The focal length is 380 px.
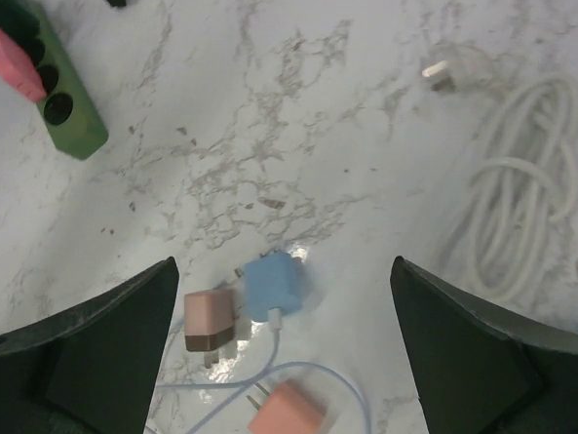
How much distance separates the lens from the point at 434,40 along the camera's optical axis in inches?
12.96

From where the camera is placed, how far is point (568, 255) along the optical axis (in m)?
0.27

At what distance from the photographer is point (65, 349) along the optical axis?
7.6 centimetres

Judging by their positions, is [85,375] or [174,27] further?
[174,27]

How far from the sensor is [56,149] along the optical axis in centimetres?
43.0

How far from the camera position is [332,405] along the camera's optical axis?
0.29m

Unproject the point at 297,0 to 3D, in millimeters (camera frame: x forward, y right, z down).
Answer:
(377, 9, -215)

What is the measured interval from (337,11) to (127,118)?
0.798 feet

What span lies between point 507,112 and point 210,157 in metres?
0.26

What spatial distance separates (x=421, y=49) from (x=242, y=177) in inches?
7.68

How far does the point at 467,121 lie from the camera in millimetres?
308

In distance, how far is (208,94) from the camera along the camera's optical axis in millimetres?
385

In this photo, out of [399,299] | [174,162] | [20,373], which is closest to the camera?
[20,373]

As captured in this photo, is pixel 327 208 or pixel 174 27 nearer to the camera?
pixel 327 208

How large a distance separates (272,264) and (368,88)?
6.98 inches

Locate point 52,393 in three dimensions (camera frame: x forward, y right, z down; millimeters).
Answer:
(72, -45, 34)

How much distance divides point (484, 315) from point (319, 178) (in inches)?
9.90

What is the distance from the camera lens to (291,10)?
0.38 metres

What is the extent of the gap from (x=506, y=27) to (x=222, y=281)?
0.32 meters

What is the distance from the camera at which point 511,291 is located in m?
0.28

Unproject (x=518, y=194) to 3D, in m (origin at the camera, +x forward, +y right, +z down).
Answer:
(0.286, 0.173, -0.017)

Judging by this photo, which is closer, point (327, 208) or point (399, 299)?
point (399, 299)

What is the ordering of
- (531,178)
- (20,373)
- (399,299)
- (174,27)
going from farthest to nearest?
(174,27) > (531,178) > (399,299) > (20,373)
